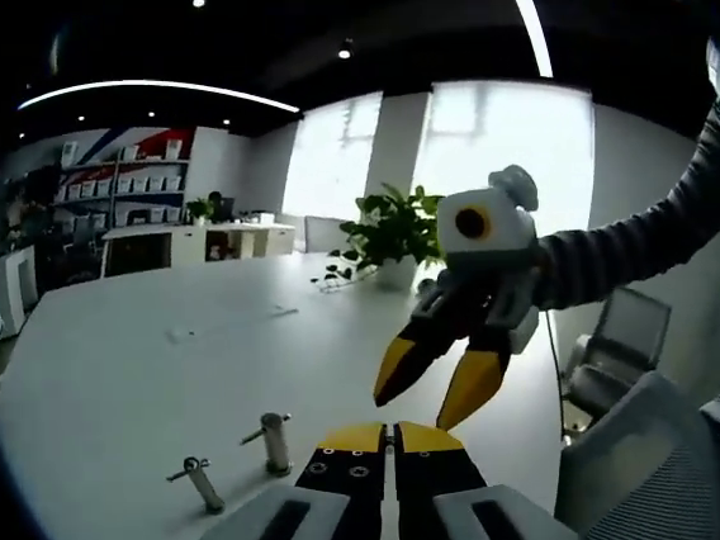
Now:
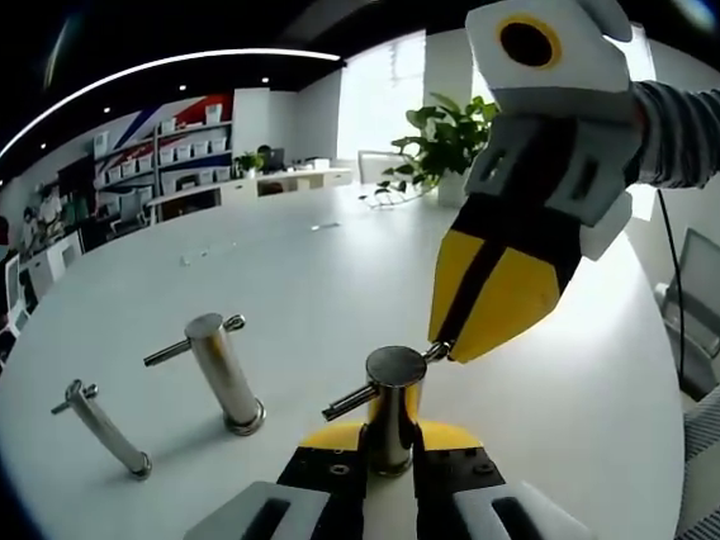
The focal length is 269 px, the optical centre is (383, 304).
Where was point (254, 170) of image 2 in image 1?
[203, 218]
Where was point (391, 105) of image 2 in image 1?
[338, 167]
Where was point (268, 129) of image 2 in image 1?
[221, 175]
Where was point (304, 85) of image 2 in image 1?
[261, 133]
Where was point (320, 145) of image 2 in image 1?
[267, 198]
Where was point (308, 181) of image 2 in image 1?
[253, 236]
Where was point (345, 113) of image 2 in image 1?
[295, 168]
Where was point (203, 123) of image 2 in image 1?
[162, 157]
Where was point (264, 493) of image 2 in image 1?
on the gripper
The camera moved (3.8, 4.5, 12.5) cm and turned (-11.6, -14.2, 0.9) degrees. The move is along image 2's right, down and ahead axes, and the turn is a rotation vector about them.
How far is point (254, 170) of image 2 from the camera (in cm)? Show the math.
Same point in image 1: (203, 218)
Lens distortion: too large to triangulate
Depth ≈ 260.7 cm
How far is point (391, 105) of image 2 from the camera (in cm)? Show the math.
Same point in image 1: (338, 167)
Lens distortion: too large to triangulate
Depth ≈ 281.5 cm
